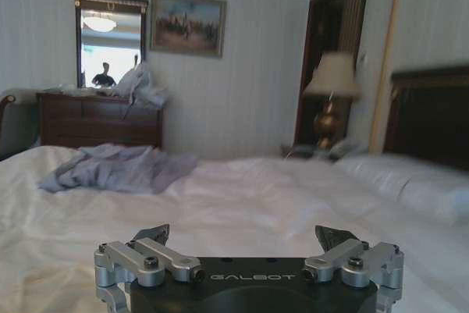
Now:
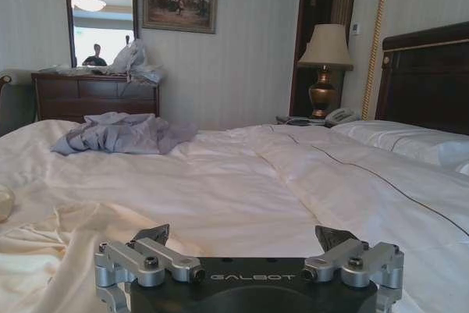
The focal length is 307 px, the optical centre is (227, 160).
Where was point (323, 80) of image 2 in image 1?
[329, 111]
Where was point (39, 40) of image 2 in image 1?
[47, 60]
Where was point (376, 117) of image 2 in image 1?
[384, 149]
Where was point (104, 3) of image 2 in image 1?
[115, 23]
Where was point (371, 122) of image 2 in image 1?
[378, 158]
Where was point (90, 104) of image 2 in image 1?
[94, 125]
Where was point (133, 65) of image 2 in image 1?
[138, 87]
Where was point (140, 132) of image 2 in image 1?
[135, 168]
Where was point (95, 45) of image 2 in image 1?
[104, 64]
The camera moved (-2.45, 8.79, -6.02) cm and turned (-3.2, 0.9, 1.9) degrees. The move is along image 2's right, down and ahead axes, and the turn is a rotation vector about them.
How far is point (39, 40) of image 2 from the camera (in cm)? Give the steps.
Same point in image 1: (47, 60)
Lens distortion: small
With the camera's turn undone = (47, 60) rotated by (3.2, -0.9, -1.9) degrees = (33, 46)
Parallax in x = 33 - 39 = -6 px, too small to triangulate
Depth by eye ≈ 317.8 cm
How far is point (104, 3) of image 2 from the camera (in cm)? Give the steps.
Same point in image 1: (115, 23)
Lens distortion: small
With the camera's turn undone = (115, 23) rotated by (3.2, -0.9, -1.9) degrees = (101, 5)
Parallax in x = 101 - 104 = -3 px, too small to triangulate
Depth by eye ≈ 316.3 cm
